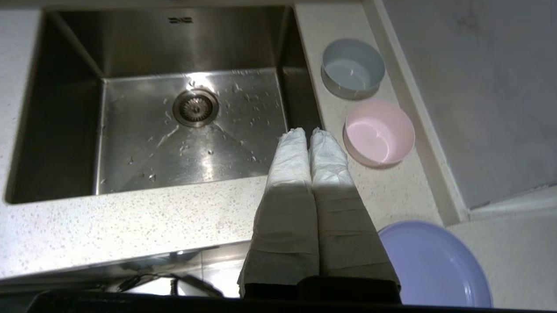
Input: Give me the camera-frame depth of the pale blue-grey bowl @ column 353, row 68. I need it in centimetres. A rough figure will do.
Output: About 57 cm
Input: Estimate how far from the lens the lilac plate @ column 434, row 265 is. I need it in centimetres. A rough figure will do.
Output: About 42 cm
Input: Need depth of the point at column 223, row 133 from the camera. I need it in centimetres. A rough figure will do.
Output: About 73 cm
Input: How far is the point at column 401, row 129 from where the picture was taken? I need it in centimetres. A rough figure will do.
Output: About 50 cm
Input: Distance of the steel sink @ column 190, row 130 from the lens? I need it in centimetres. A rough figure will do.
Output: About 73 cm
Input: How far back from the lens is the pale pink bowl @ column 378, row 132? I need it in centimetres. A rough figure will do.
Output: About 52 cm
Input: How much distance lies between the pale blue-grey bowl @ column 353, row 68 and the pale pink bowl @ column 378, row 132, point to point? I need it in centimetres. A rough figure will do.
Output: About 14 cm
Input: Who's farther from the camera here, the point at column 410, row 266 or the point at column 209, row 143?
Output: The point at column 209, row 143
